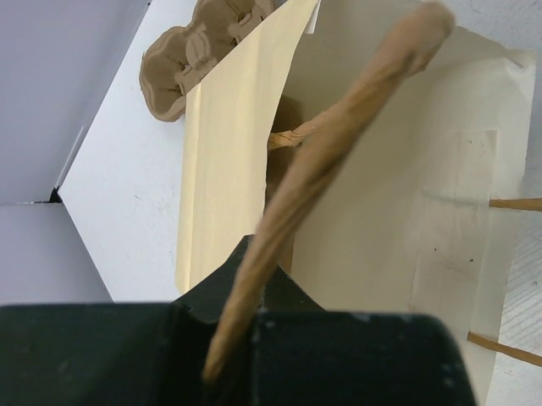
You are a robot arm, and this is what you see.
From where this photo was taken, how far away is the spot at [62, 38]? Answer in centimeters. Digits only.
51.0
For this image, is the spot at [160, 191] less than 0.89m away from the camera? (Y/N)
Y
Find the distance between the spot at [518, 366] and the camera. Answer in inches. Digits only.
10.8
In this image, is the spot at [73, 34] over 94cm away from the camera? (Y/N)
N
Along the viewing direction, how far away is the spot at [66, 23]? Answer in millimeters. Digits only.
498
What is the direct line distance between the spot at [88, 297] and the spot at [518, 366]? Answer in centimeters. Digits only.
68.1
